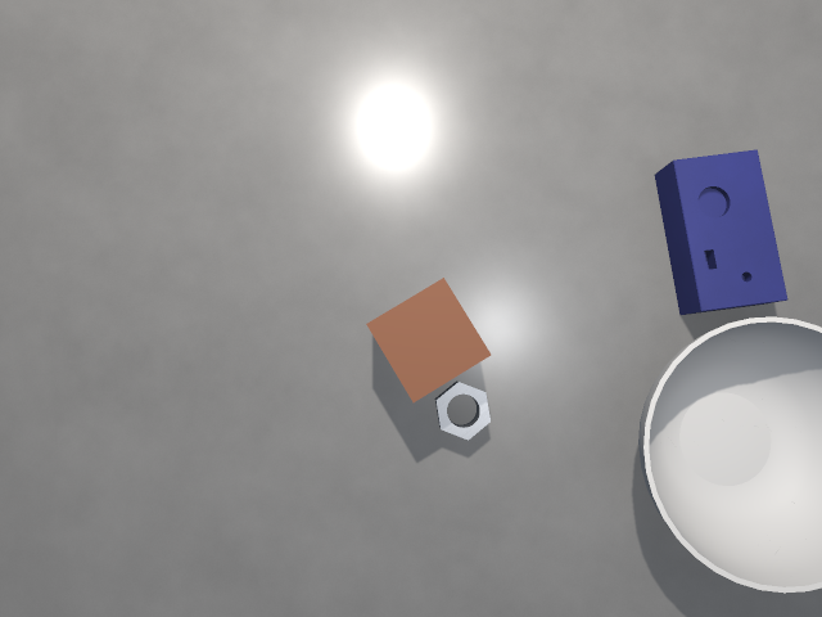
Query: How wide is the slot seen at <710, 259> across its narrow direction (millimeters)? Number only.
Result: 6
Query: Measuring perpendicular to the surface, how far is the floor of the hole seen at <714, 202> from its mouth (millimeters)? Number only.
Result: 4
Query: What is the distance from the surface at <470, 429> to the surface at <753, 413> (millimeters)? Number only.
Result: 188
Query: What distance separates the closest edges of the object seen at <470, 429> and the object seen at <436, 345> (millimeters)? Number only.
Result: 6
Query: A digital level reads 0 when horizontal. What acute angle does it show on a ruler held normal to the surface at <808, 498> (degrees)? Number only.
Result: 43
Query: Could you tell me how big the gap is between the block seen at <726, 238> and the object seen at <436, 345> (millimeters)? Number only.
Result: 139
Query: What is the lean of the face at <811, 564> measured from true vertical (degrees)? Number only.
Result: 19
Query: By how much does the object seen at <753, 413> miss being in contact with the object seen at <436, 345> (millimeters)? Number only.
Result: 93
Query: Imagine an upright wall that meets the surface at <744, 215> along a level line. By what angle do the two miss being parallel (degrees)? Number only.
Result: 90
